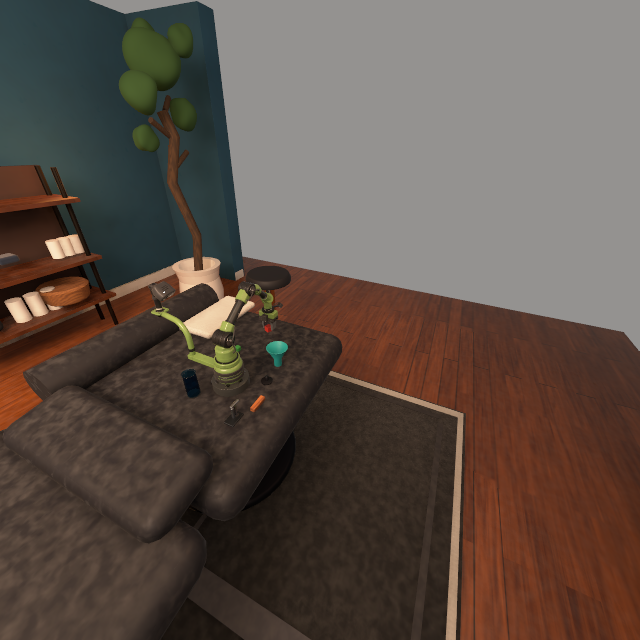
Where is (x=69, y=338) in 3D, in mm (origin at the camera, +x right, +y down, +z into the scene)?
(-2658, 196, 3064)

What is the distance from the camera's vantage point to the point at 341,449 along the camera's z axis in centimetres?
202.0

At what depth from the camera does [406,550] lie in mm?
1527

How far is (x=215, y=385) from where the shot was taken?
1373 mm

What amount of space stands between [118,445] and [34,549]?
315 mm

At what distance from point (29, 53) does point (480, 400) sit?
200.06 inches

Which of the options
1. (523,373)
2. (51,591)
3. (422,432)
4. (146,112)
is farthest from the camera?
(523,373)

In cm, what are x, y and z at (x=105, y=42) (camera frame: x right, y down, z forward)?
(-231.2, -299.1, 311.2)

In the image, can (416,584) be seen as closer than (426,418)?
Yes

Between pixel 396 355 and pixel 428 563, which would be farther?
pixel 396 355

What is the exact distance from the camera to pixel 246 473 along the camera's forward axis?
3.560ft

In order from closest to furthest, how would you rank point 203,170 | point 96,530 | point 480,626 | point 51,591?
point 51,591 → point 96,530 → point 480,626 → point 203,170

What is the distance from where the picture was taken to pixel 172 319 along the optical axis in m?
1.352

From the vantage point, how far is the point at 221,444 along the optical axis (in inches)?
45.66

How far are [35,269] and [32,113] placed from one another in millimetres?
1530

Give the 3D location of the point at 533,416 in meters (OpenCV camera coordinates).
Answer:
(1.729, 0.781, 2.338)

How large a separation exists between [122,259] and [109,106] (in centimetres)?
172.9

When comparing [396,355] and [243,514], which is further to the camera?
[396,355]

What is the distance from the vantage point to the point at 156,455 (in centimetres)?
101.0

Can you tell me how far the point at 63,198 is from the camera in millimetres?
2579

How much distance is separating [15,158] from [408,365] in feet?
13.799

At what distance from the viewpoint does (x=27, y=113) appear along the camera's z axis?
2704 mm

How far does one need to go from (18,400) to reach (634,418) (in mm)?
4999
